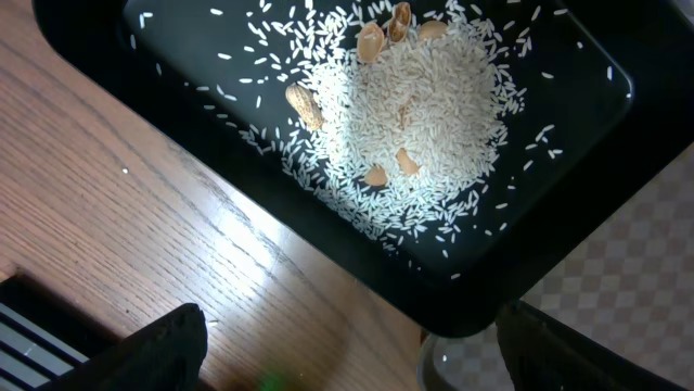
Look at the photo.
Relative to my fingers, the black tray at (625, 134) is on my right.
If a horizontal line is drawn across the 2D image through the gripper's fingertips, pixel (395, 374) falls below it.
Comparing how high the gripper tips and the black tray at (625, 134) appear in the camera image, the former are lower.
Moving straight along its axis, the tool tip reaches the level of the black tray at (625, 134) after 12.1 centimeters.
